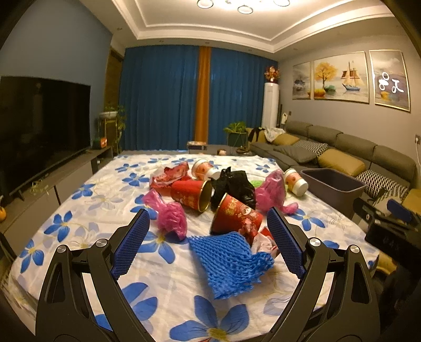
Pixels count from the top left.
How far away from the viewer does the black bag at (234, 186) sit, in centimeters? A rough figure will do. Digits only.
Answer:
33
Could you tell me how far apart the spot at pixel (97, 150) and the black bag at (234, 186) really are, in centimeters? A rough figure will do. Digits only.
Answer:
210
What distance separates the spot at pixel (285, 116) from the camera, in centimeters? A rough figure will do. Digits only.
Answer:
318
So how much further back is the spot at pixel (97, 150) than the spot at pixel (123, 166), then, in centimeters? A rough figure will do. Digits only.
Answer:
115
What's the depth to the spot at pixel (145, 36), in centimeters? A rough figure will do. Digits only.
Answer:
221
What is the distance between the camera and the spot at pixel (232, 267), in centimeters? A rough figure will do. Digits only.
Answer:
16
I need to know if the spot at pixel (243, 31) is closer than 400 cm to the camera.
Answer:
yes
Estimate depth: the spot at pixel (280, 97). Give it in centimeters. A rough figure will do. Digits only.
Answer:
330
